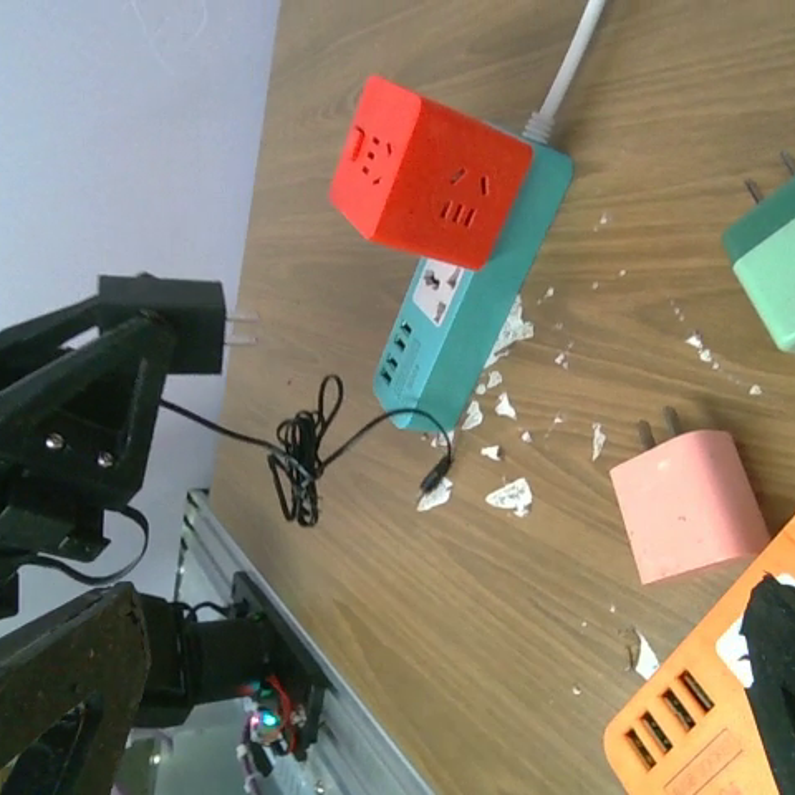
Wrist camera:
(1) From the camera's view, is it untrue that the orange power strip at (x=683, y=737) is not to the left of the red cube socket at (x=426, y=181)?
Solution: no
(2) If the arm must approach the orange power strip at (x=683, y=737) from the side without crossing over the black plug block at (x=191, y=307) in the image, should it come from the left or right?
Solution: right
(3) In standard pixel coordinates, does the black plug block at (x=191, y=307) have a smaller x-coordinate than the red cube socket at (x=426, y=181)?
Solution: yes
